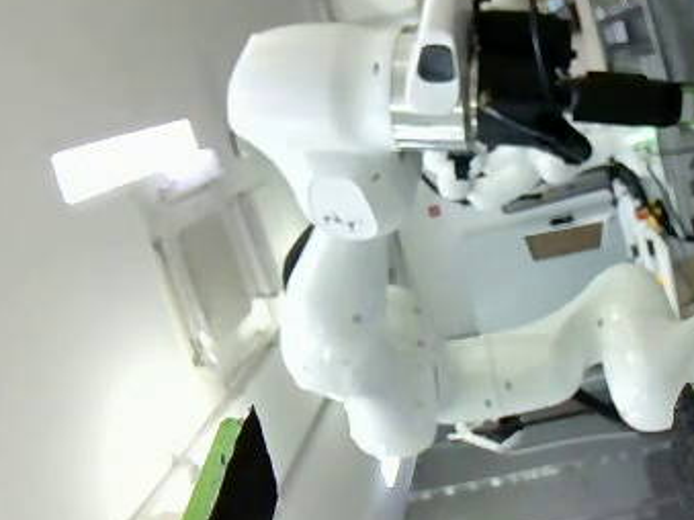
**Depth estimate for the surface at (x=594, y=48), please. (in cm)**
219.1 cm from the camera.

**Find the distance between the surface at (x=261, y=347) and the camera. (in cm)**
346.5 cm.

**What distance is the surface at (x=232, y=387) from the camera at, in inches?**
Its depth is about 122.5 in.

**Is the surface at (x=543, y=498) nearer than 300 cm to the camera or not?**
no

